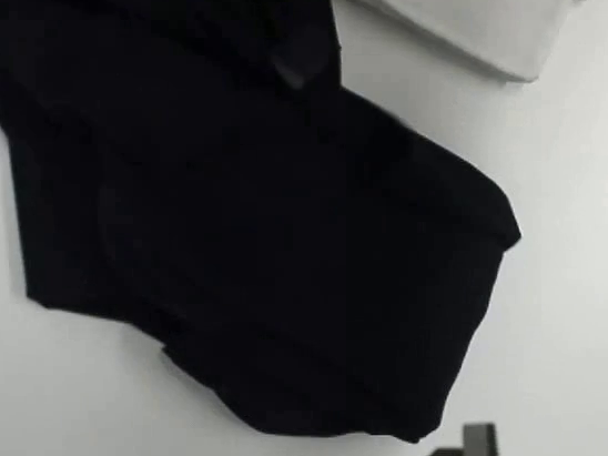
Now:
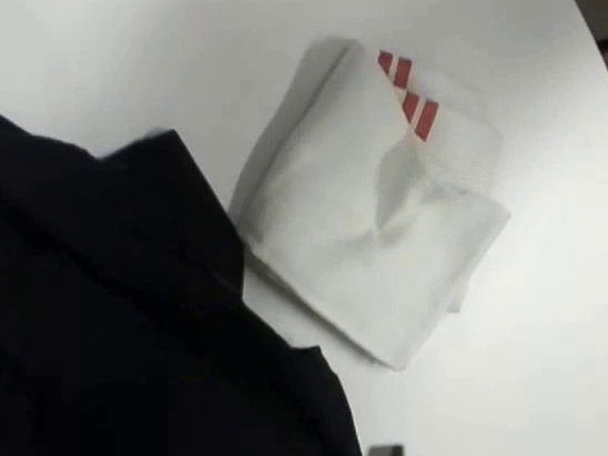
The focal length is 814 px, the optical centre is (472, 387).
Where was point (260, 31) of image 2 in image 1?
out of view
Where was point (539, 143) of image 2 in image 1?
out of view
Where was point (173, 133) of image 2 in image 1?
out of view
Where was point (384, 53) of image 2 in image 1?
out of view
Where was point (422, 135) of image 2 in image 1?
out of view
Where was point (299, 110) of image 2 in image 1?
out of view
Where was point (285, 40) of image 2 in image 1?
out of view
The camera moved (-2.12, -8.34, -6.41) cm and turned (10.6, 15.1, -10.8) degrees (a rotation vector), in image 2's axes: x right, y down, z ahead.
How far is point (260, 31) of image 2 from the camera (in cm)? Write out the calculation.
In image 1: out of view, so can't triangulate
Estimated depth ≈ 50.5 cm
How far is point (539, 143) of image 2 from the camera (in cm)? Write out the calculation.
In image 1: out of view, so can't triangulate
Estimated depth ≈ 62.7 cm
